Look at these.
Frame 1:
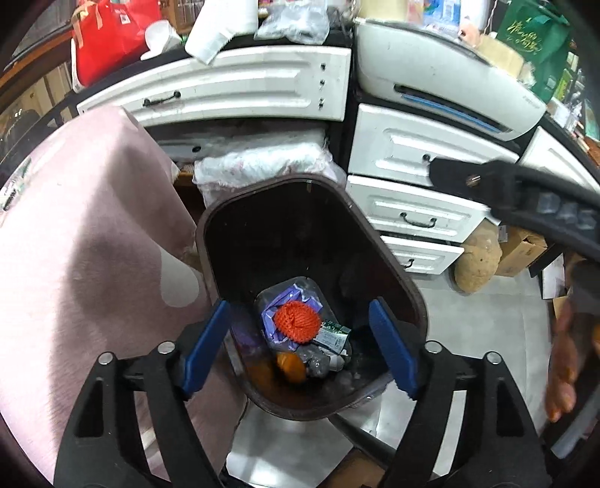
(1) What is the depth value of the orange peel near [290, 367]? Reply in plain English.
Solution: The estimated depth of the orange peel near [290, 367] from the camera is 399 millimeters.
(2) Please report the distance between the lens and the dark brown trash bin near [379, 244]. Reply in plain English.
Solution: The distance from the camera to the dark brown trash bin near [379, 244] is 270 millimeters.
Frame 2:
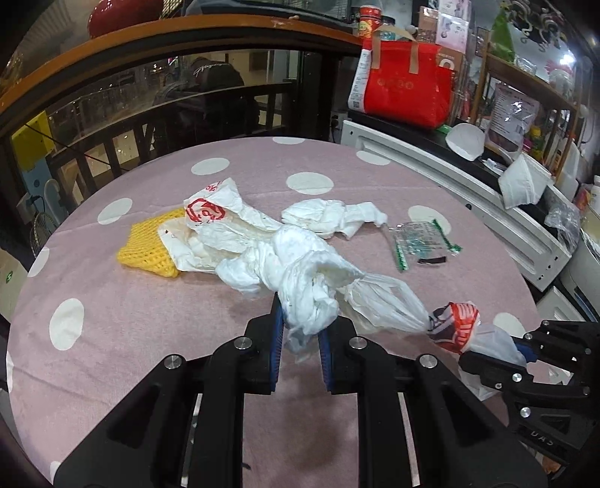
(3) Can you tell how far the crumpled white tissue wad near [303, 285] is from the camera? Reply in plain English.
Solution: Looking through the camera, the crumpled white tissue wad near [303, 285] is about 102 millimeters away.
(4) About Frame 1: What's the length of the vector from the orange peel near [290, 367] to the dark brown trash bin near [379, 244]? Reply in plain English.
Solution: The orange peel near [290, 367] and the dark brown trash bin near [379, 244] sit about 294 millimeters from each other.
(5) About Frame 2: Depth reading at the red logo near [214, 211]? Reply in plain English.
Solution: Measured from the camera, the red logo near [214, 211] is 237 millimeters away.
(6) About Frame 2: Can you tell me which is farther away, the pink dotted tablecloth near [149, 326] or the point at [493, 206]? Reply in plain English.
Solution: Out of the pink dotted tablecloth near [149, 326] and the point at [493, 206], the one further from the camera is the point at [493, 206].
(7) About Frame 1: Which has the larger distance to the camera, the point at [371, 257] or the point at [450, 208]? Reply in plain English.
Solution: From the camera's viewpoint, the farther of the point at [371, 257] and the point at [450, 208] is the point at [450, 208].
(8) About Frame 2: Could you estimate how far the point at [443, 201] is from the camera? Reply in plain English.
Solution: The estimated depth of the point at [443, 201] from the camera is 347 millimeters.
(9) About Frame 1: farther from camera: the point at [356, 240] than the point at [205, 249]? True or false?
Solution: true
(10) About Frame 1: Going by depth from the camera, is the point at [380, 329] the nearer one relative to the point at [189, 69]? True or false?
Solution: true
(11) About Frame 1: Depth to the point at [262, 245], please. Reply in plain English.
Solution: From the lens, the point at [262, 245] is about 425 millimeters away.
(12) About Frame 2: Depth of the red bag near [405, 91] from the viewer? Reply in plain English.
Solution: The red bag near [405, 91] is at a depth of 483 millimeters.
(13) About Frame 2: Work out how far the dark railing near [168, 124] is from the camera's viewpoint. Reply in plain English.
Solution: The dark railing near [168, 124] is at a depth of 791 millimeters.
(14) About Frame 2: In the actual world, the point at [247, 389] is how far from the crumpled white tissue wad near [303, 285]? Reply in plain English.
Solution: The 3D distance between the point at [247, 389] and the crumpled white tissue wad near [303, 285] comes to 51 millimeters.
